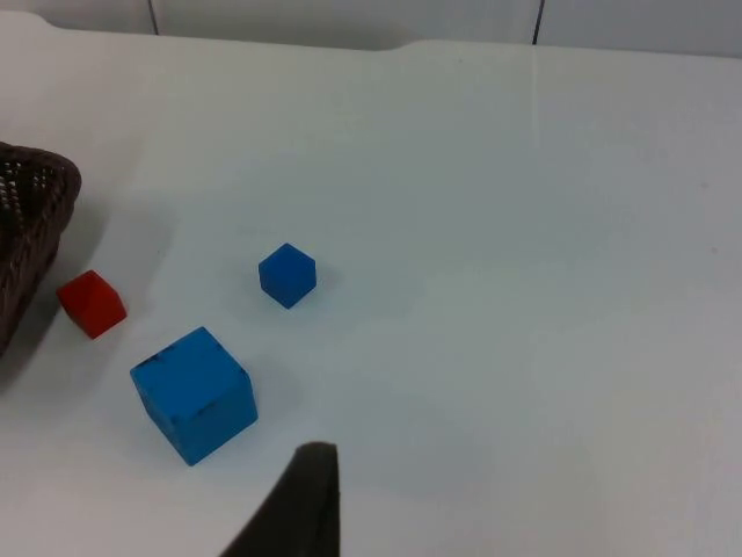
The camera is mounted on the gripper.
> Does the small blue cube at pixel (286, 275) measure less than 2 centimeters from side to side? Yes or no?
no
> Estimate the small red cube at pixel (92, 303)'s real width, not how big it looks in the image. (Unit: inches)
I'd estimate 1.3 inches.
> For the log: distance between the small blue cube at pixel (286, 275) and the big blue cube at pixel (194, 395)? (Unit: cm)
Looks like 12.0 centimeters.
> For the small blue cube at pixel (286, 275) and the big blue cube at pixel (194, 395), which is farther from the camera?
The small blue cube is further.
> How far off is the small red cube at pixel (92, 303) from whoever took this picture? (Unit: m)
0.465 meters.
